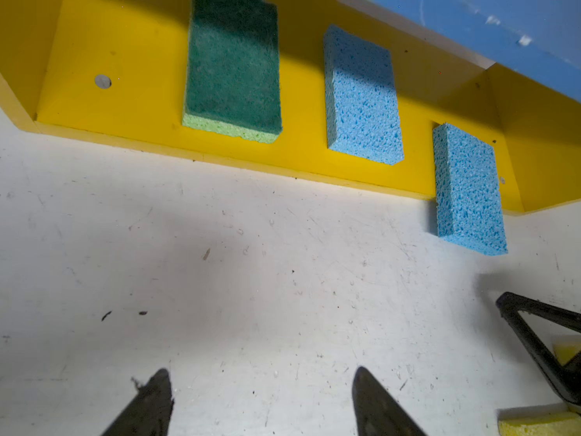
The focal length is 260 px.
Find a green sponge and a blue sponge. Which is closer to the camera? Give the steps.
Green sponge: pixel (232, 95), depth: about 18.6 cm
Blue sponge: pixel (469, 202), depth: about 26.1 cm
Comparison: 18.6 < 26.1
Closer to the camera: green sponge
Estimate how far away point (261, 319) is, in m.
0.19
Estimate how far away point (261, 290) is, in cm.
19.3
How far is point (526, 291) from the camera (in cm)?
30.6
